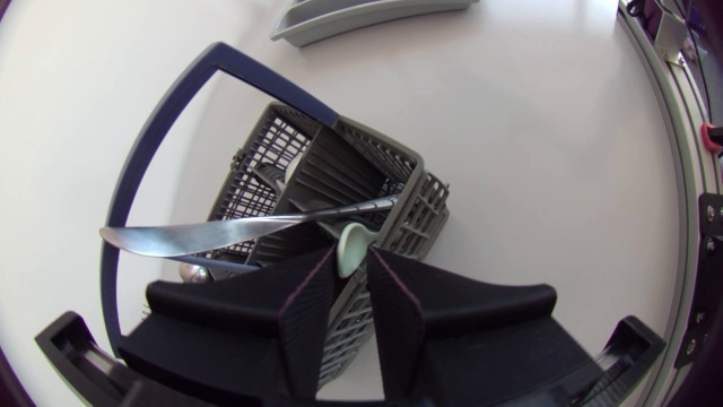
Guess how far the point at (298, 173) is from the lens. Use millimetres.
162 millimeters

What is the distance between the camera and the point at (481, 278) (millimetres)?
187 millimeters

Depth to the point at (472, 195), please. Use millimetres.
213 millimeters

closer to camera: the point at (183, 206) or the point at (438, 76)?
The point at (438, 76)

